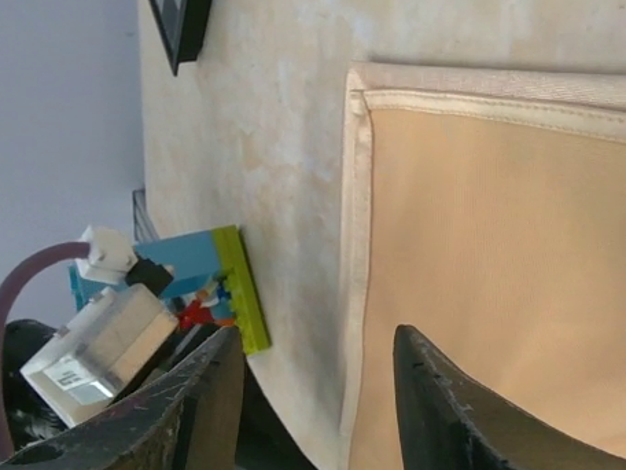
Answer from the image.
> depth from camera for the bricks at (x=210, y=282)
Roughly 451 millimetres
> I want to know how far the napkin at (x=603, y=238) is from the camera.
Roughly 163 millimetres
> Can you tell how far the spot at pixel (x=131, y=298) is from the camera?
Roughly 235 millimetres
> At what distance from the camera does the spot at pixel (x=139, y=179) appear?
Roughly 815 millimetres
